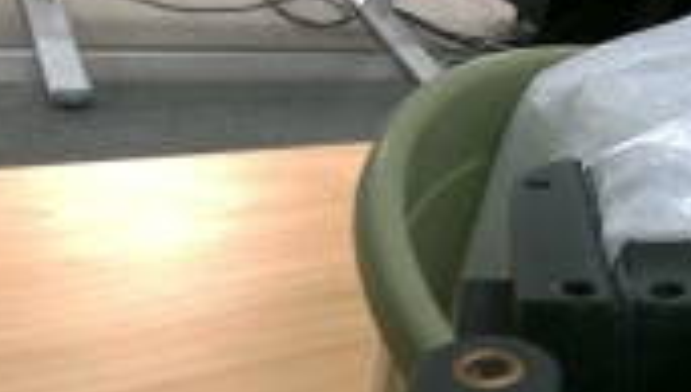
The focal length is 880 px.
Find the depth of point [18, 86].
170.2 centimetres
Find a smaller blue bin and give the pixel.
No smaller blue bin in this image
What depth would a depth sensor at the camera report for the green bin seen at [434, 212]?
24.5 centimetres
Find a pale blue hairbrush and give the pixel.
Not in frame
